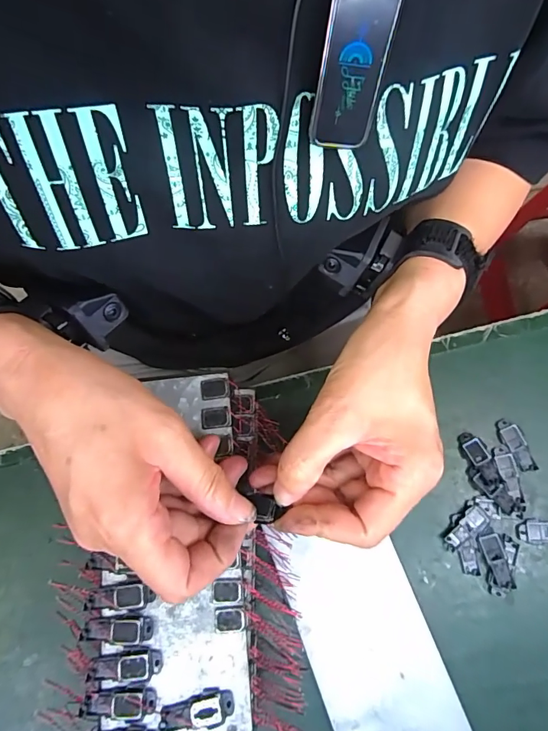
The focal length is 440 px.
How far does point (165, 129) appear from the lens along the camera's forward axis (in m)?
0.192

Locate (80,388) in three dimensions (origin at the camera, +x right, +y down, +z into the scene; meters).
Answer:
(-0.085, 0.010, 0.192)

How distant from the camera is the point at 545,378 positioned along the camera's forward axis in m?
0.332

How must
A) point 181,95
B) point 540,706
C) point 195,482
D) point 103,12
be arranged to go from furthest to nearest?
point 540,706 > point 195,482 > point 181,95 > point 103,12

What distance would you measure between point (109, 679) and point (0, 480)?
16.7 cm

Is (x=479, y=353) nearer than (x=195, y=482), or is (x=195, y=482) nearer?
(x=195, y=482)

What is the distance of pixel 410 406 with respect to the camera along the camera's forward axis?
8.28 inches

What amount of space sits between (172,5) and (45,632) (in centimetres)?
36.0

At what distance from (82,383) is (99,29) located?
134 millimetres

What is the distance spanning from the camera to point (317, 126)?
190 millimetres

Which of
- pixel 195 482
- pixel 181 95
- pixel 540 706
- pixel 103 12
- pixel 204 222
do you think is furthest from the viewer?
pixel 540 706

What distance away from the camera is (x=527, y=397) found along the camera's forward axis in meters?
0.329

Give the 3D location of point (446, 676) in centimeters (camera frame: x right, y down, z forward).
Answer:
(11.1, 19.9, 28.0)

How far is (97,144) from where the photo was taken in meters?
0.187

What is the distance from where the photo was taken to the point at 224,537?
0.692 feet

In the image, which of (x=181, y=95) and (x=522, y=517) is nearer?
(x=181, y=95)

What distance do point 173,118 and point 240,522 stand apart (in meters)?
0.187

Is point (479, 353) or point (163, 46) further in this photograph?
point (479, 353)

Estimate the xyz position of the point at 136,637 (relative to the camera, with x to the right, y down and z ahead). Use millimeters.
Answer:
(-76, 149, 240)

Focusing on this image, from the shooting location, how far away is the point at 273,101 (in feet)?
0.606

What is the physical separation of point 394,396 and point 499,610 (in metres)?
0.193

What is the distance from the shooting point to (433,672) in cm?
28.1

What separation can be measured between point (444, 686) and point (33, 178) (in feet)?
1.201
